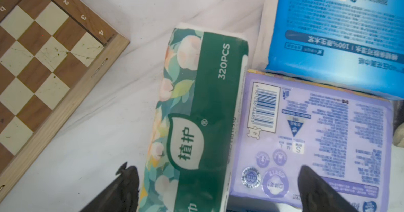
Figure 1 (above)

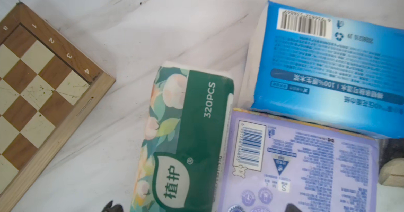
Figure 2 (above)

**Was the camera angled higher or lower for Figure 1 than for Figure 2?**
Lower

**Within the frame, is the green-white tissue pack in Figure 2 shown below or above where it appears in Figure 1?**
Below

